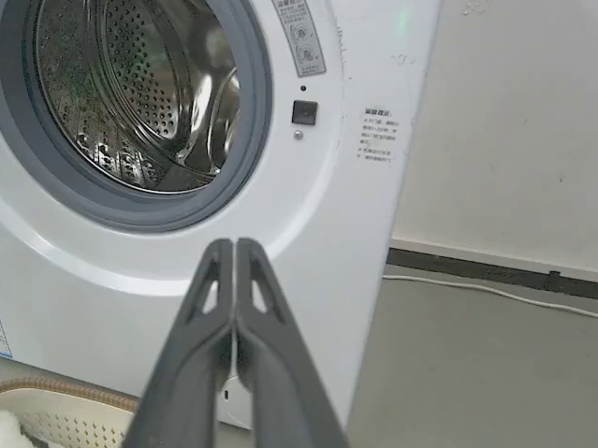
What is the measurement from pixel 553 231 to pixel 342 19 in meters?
0.79

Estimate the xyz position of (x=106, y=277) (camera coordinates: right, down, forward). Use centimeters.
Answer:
(-24.6, 6.8, 55.9)

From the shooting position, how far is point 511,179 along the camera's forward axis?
95.1cm

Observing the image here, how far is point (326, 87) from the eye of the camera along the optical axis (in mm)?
416

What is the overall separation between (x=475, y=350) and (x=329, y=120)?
63.0 centimetres

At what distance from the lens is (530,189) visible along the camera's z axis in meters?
0.95

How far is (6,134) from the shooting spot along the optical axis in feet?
1.64

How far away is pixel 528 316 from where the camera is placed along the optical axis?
3.230 ft

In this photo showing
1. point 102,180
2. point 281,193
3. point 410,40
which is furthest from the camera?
point 102,180

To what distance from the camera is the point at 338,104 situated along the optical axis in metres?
0.42

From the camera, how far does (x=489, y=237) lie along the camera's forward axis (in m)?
1.01

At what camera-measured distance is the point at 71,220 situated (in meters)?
0.54

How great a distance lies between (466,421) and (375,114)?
0.56 meters

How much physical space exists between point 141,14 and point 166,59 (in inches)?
3.93

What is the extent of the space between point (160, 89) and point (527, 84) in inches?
25.60

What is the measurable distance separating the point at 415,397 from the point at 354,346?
30.9 centimetres

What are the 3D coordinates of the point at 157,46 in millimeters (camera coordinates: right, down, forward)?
(-245, -312, 773)

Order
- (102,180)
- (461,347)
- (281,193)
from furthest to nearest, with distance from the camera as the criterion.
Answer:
(461,347) → (102,180) → (281,193)

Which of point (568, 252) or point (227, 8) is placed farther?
point (568, 252)

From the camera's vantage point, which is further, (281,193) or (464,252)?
(464,252)

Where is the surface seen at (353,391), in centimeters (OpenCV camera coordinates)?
(6.3, 20.0, 56.2)

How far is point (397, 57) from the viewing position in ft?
1.24

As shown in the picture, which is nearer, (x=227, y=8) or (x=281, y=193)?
(x=227, y=8)
